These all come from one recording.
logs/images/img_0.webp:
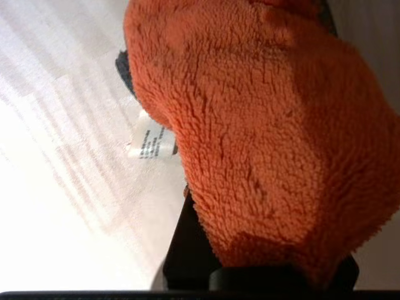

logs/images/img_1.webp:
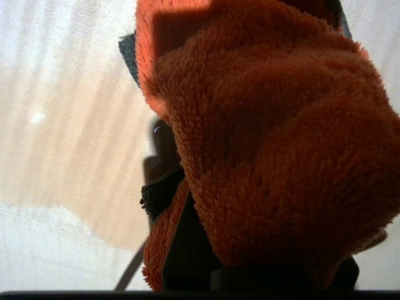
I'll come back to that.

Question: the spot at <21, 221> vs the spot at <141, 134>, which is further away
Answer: The spot at <21, 221> is the farther one.

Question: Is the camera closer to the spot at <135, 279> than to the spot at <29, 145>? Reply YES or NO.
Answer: NO

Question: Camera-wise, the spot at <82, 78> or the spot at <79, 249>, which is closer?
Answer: Closer: the spot at <82, 78>

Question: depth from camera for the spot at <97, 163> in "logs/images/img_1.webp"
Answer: Its depth is about 14.1 centimetres.

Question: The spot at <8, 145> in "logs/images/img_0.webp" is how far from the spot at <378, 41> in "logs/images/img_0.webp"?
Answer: The distance is about 19.7 centimetres.

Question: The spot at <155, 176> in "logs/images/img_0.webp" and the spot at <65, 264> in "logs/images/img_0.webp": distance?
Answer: It's about 9.6 centimetres.

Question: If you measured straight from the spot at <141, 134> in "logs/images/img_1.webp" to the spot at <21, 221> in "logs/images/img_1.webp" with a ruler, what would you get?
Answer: Around 9.2 centimetres, point to point.

